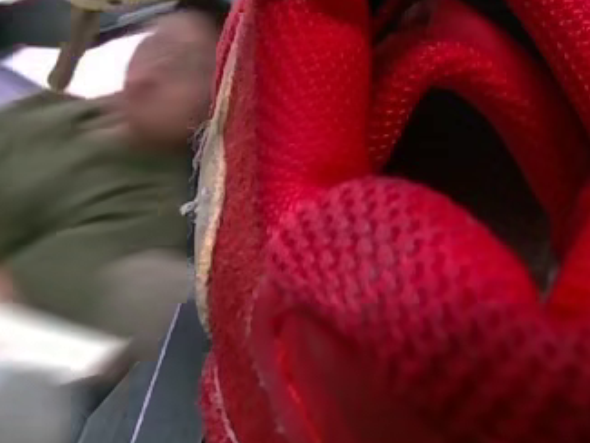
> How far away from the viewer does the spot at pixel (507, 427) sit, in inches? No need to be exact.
2 inches.
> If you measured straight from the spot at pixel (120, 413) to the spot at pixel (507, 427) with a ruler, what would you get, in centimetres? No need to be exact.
4 centimetres.
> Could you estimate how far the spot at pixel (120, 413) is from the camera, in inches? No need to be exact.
3 inches.
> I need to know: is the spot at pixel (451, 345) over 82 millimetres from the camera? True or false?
False.
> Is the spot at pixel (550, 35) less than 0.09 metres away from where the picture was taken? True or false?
True.
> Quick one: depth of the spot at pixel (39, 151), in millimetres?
966 millimetres.
